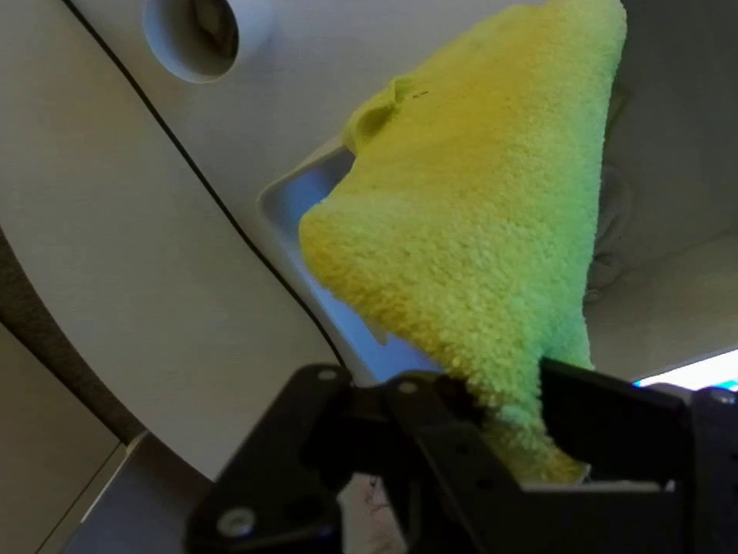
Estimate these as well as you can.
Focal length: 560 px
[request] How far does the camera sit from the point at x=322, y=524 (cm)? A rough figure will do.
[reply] 9
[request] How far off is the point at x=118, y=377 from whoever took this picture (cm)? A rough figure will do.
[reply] 83
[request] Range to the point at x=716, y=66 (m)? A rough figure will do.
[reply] 0.46
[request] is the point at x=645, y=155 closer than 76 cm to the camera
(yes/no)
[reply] Yes.
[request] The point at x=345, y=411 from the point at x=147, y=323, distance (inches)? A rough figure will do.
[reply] 28
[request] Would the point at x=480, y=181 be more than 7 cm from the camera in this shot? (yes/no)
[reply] Yes.
